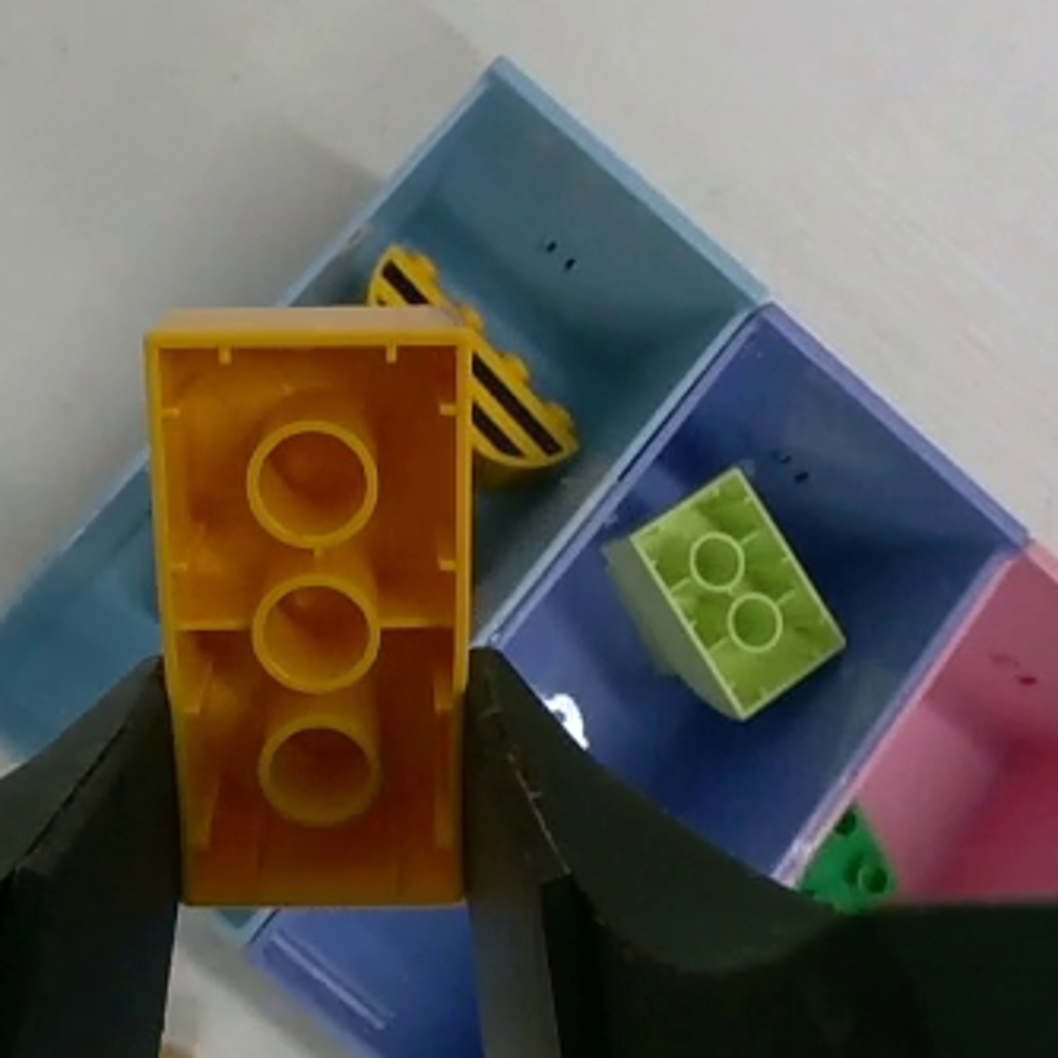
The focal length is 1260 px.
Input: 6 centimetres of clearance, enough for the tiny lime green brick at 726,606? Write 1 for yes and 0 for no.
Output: 1
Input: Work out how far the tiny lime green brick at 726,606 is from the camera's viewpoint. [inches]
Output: I'd estimate 11.0 inches.
